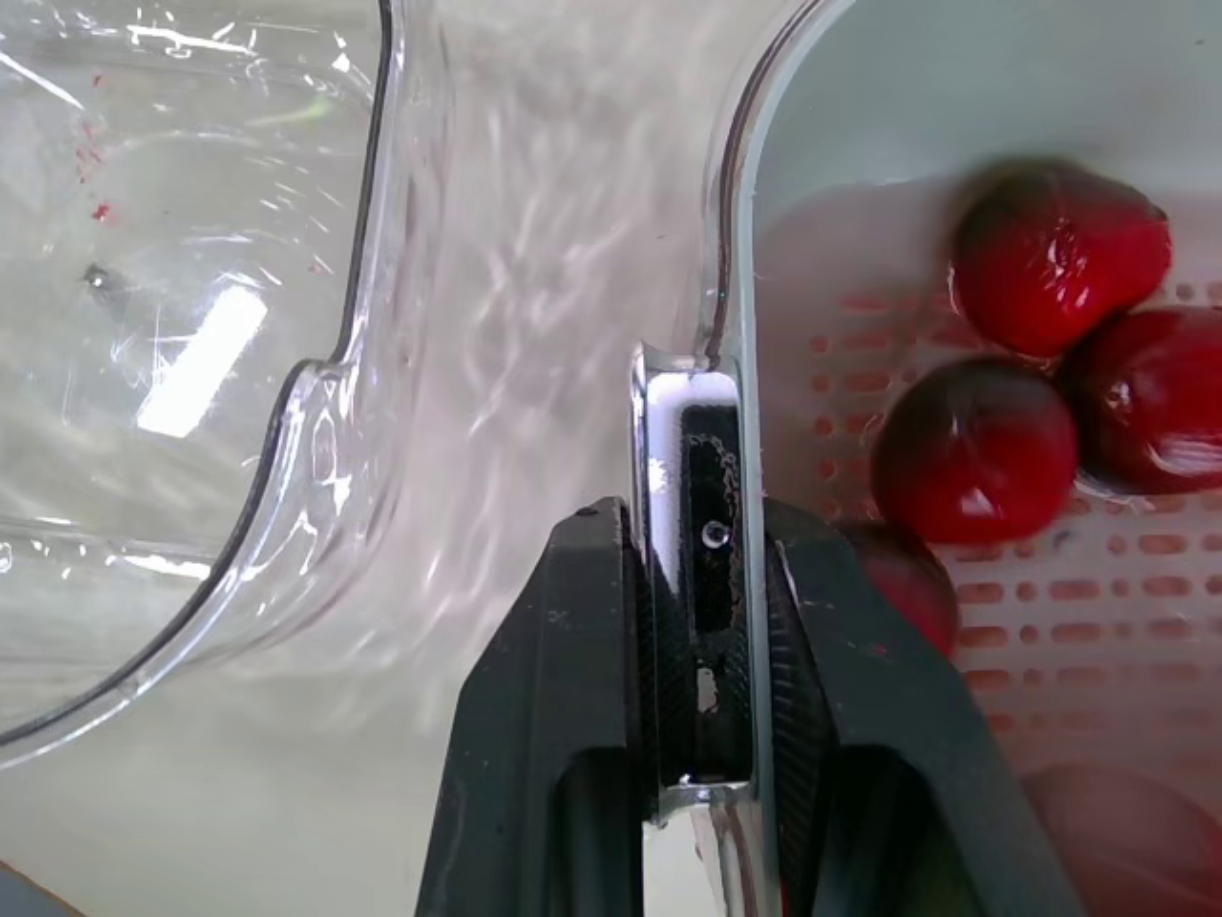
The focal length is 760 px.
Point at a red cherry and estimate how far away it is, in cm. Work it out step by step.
Location: (1062, 247)
Edges: (1009, 178), (1100, 321)
Span in pixels = sqrt((1100 - 1009)^2 + (321 - 178)^2) = 169 px
True span: about 2.8 cm
Depth = focal length * true span / span in pixels = 760 * 2.8 / 169 = 12.6 cm
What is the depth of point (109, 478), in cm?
15.2
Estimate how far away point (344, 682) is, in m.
0.149
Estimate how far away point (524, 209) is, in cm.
15.7
